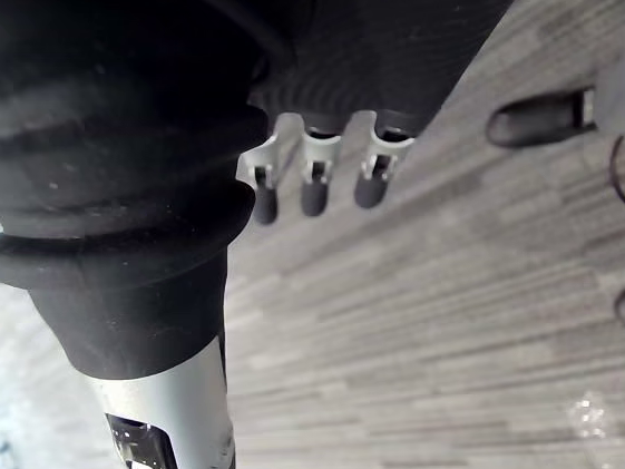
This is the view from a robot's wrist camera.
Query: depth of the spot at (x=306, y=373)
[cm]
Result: 77.9 cm.
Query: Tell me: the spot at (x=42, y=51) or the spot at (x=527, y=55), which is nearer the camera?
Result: The spot at (x=42, y=51).
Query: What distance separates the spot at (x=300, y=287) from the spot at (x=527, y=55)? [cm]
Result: 56.1 cm.
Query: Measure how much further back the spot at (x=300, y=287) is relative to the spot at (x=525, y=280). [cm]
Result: 17.3 cm.
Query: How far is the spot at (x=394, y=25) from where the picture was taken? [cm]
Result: 7.2 cm.
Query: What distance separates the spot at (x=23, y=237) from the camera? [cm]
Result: 5.6 cm.
